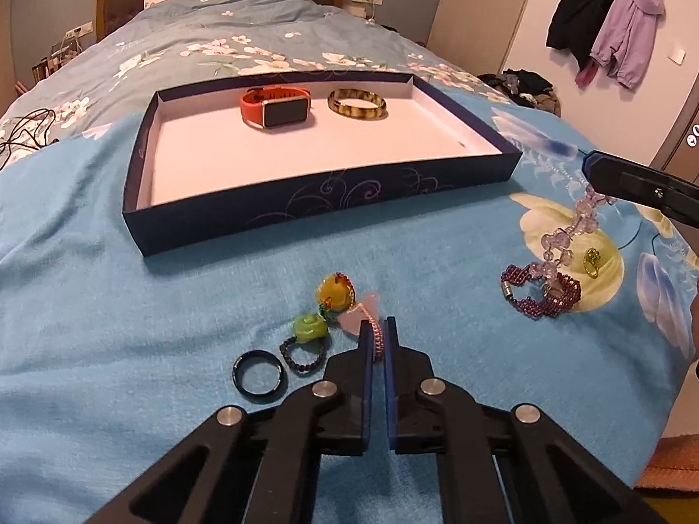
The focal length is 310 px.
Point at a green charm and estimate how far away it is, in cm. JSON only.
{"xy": [310, 327], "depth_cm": 12.6}
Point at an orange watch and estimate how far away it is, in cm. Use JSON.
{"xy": [275, 108], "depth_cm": 22.5}
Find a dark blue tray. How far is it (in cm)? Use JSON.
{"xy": [322, 193], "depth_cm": 17.0}
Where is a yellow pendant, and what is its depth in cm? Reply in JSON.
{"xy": [335, 295], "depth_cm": 13.8}
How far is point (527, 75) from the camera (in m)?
1.407
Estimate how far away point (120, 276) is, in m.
0.122
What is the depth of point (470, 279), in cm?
17.3
